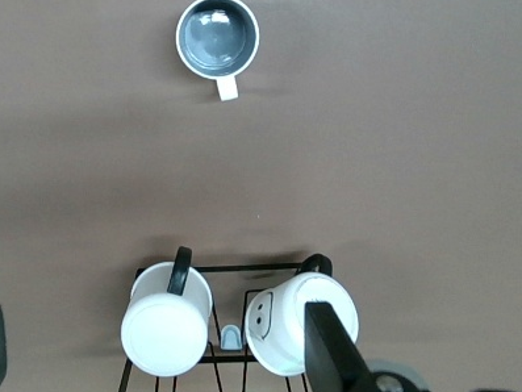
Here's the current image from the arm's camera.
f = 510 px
- How far apart are the fingertips and the cup at <166, 318>?
Options: 0.206 m | 0.357 m
- 0.357 m
